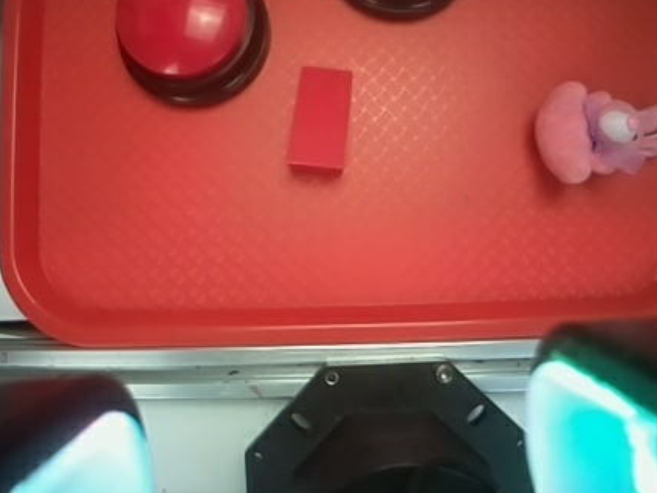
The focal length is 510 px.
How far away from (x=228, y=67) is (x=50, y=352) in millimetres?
191

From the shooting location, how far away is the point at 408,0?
0.27 metres

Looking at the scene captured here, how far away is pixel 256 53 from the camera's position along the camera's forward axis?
277 mm

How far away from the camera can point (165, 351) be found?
0.29 m

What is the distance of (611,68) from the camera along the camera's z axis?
289 millimetres

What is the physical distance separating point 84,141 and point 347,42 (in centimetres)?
16.3

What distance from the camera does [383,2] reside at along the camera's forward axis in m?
0.28

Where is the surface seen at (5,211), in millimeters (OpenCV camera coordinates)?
(-179, -19, 278)

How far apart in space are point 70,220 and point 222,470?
0.17m

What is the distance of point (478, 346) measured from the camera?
0.28 meters

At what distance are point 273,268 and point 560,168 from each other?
169 millimetres

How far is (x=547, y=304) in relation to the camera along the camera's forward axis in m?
0.28

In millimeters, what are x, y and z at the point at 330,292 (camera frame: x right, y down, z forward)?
(1, 26, 290)

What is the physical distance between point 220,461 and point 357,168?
0.602ft

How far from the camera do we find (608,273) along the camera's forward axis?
0.29 m

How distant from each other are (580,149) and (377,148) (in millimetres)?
111

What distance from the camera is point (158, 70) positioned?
26.1 centimetres

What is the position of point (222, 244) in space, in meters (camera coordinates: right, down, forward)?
(-0.060, -0.001, 0.291)
